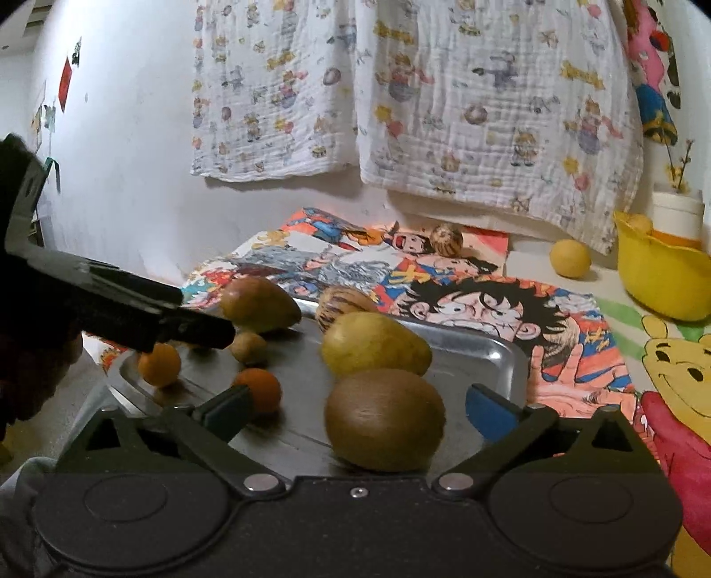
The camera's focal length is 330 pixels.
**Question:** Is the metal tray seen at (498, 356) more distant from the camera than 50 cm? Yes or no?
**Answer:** no

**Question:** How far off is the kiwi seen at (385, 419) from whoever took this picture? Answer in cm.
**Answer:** About 14.7 cm from the camera.

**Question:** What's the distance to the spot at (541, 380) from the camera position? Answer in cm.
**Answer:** Looks like 22.4 cm.

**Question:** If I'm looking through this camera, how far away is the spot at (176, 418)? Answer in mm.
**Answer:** That's 77 mm.

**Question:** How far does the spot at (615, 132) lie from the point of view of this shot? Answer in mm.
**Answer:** Roughly 322 mm.

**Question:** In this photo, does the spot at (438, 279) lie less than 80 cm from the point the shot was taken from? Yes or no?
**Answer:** yes

